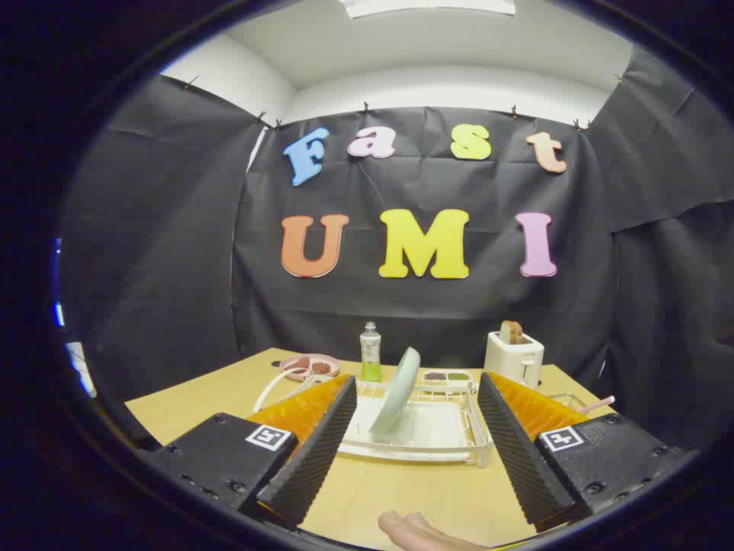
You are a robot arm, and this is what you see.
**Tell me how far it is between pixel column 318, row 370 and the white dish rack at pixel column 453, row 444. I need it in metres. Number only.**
0.516

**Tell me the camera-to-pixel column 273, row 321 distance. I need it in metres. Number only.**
1.019

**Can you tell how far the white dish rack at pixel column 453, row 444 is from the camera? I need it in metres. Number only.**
0.331

